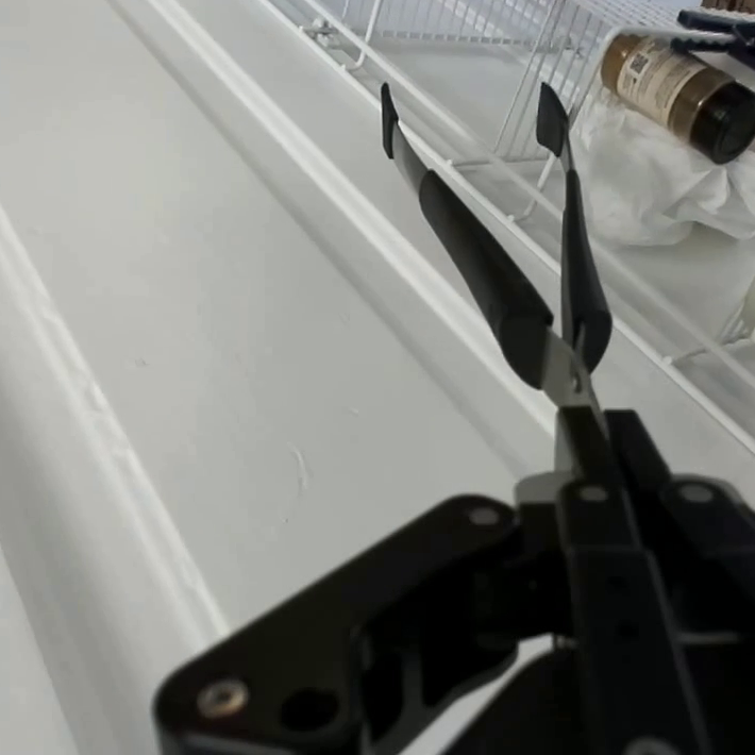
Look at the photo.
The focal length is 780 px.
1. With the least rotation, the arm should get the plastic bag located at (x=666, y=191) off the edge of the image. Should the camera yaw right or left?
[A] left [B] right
A
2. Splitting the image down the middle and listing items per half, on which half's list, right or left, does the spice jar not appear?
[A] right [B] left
B
